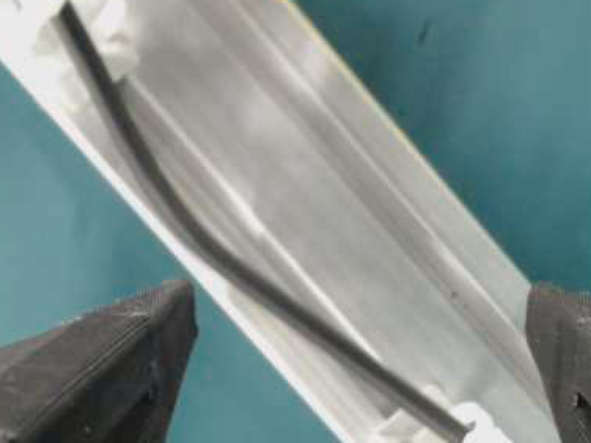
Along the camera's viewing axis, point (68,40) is 9.1 inches out.
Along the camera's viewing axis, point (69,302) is 10.4 inches out.
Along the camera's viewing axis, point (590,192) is 11.1 inches out.
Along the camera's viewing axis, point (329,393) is 9.6 inches out.
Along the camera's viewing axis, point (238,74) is 9.8 inches out.
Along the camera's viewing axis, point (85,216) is 10.5 inches out.
